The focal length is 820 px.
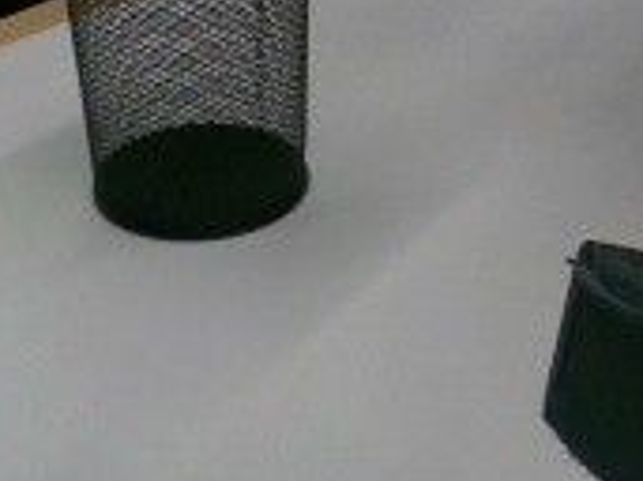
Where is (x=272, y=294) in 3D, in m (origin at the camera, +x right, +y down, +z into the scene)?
(-0.016, 0.018, 0.265)

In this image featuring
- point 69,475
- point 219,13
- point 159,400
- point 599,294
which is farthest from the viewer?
point 219,13

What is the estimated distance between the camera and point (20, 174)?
0.33 m

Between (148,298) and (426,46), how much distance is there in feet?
0.79

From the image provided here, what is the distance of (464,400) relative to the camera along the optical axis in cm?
22.8

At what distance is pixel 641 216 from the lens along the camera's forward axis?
308 millimetres

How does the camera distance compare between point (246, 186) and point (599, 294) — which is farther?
point (246, 186)

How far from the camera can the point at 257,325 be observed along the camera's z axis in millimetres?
251

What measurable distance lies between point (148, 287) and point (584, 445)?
0.606 ft

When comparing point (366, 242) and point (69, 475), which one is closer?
point (69, 475)

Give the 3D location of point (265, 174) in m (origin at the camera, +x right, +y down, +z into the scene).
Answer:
(-0.021, -0.023, 0.289)

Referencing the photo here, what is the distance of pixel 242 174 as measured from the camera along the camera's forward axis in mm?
283

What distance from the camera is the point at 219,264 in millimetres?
277

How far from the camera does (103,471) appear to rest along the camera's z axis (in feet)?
0.65

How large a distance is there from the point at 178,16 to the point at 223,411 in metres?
0.12

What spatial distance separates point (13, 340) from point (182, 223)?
7.4cm

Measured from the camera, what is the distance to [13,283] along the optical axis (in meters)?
0.27

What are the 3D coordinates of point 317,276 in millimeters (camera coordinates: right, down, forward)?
(-2, 12, 273)

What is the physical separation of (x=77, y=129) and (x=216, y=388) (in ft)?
0.61

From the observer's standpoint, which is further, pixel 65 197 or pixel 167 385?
pixel 65 197

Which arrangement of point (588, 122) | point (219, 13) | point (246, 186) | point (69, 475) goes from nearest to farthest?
point (69, 475)
point (219, 13)
point (246, 186)
point (588, 122)

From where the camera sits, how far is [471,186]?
1.065ft

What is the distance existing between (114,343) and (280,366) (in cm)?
5.1
